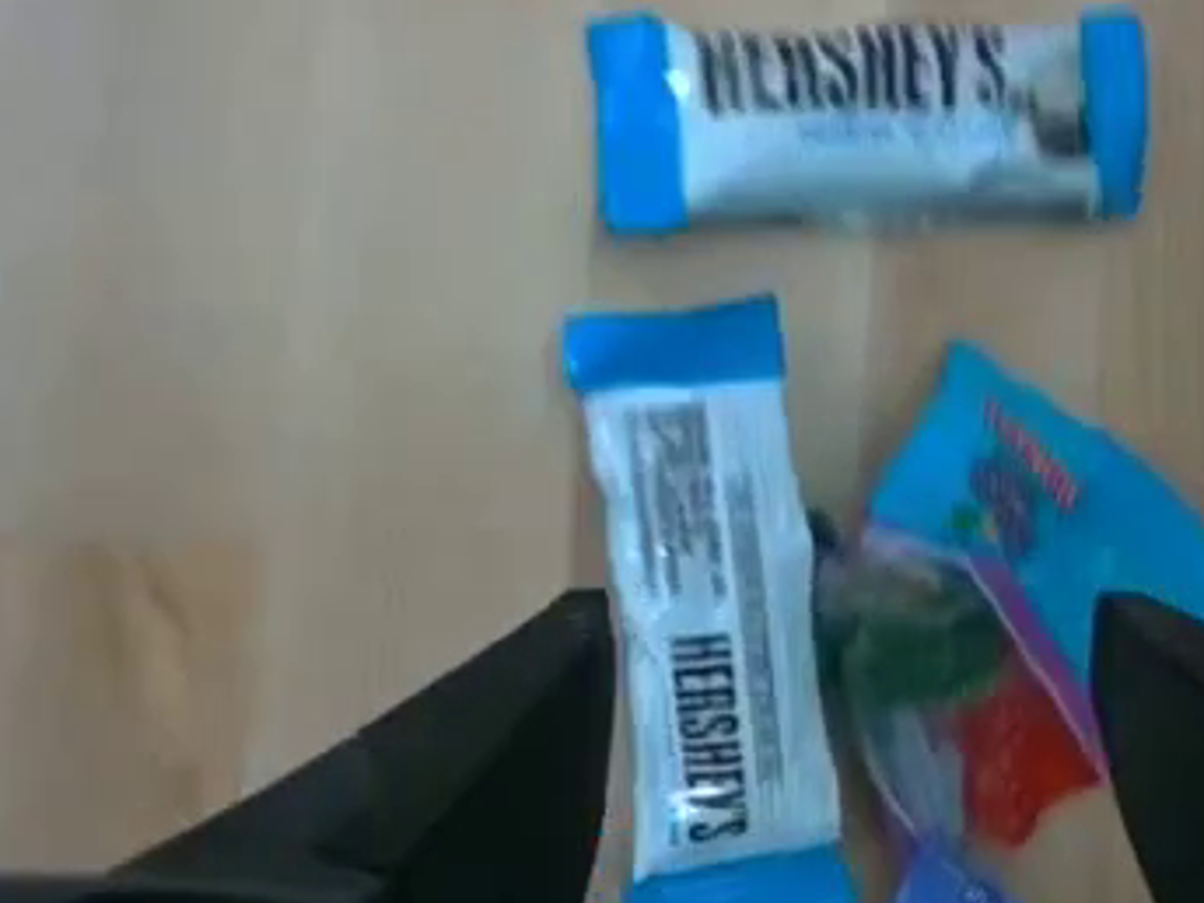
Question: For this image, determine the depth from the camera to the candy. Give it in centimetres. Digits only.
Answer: 17.4

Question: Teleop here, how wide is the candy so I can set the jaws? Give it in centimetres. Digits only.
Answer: 2.9

